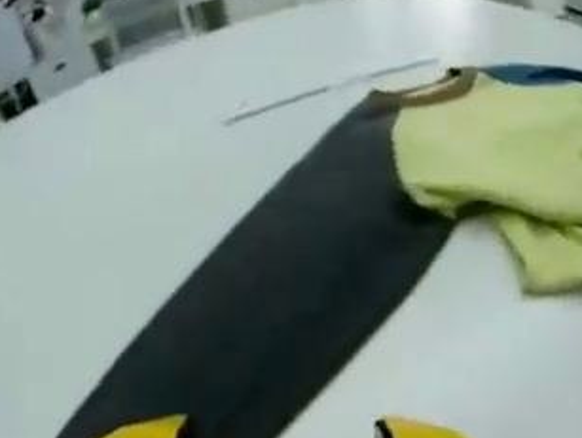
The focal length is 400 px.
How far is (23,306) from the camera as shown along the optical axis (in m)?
0.266

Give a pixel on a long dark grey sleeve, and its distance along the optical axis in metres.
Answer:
[266, 300], 0.226 metres

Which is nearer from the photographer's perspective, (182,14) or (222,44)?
(222,44)

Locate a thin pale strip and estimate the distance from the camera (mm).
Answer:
(292, 99), 451 mm

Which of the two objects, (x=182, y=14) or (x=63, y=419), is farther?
(x=182, y=14)

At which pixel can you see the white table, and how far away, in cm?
(0, 281), 30.1 cm

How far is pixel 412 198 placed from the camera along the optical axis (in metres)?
0.268

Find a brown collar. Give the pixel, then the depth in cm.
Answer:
(427, 91), 39.1 cm

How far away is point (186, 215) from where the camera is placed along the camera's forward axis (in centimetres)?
31.2

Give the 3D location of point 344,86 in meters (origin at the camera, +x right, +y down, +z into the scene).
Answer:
(0.063, -0.158, 0.458)

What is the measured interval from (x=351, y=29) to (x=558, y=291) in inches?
24.41

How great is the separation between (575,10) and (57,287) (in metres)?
5.364

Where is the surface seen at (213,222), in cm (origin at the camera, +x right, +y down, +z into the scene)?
(-5.8, 0.2, 29.7)

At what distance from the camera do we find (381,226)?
0.830ft

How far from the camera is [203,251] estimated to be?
0.896ft

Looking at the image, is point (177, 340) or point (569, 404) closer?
point (569, 404)

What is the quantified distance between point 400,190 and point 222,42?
65.7 cm

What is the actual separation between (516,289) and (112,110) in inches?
24.12

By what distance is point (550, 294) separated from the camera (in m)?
0.187

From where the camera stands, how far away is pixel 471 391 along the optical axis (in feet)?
0.525

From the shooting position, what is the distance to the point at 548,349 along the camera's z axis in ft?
0.538
